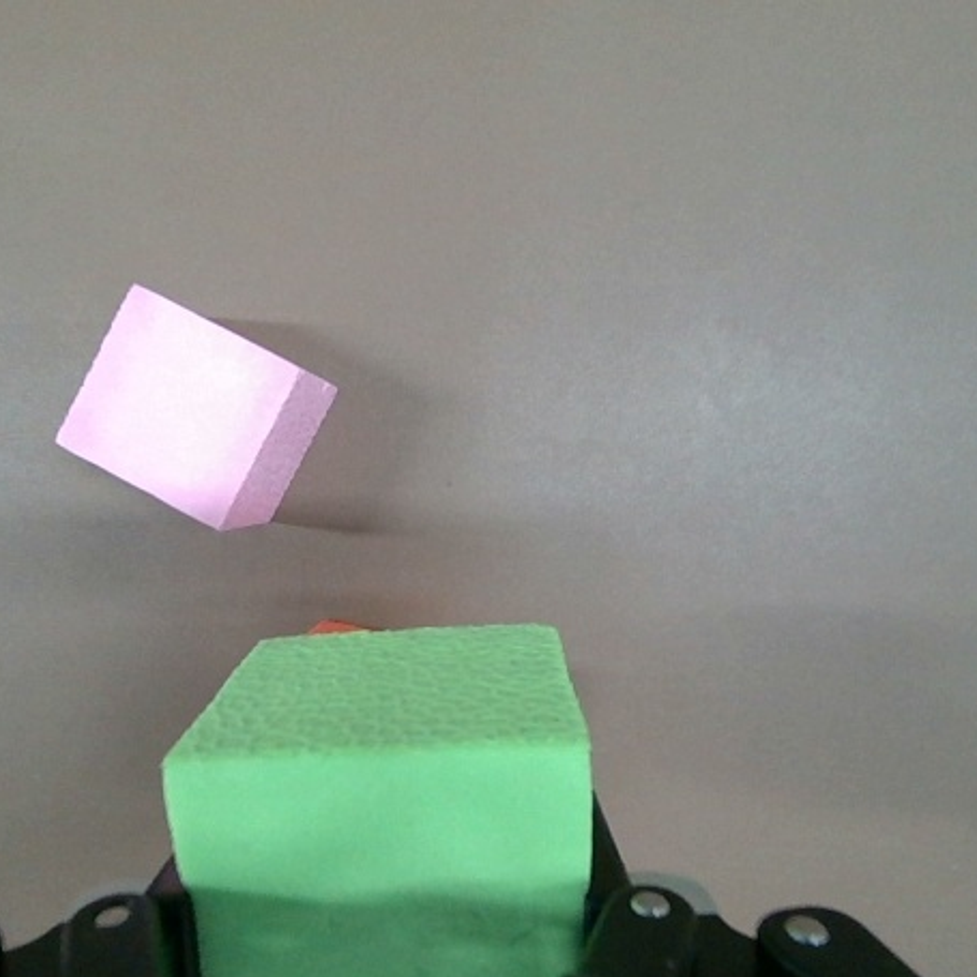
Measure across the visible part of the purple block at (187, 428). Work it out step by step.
Physical size ~ 5.7 cm
Opposite edges: (153, 494), (235, 336)
Size in the image = sqrt((235 - 153)**2 + (494 - 336)**2) = 178 px
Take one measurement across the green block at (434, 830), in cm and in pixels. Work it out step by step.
Physical size ~ 5.9 cm
Opposite edges: (175, 840), (589, 825)
Size in the image = sqrt((589 - 175)**2 + (840 - 825)**2) = 414 px
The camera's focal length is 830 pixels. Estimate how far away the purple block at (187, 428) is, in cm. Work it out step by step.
Distance = focal length * physical size / size in the image = 830 * 5.7 / 178 = 26.6 cm
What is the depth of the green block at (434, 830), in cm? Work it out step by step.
Distance = focal length * physical size / size in the image = 830 * 5.9 / 414 = 11.8 cm
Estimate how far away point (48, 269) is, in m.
0.329
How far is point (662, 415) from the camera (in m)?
0.315
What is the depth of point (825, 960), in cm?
9.9
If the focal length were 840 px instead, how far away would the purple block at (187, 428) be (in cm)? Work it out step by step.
Distance = focal length * physical size / size in the image = 840 * 5.7 / 178 = 26.9 cm
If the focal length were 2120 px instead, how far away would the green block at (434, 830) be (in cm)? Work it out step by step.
Distance = focal length * physical size / size in the image = 2120 * 5.9 / 414 = 30.2 cm
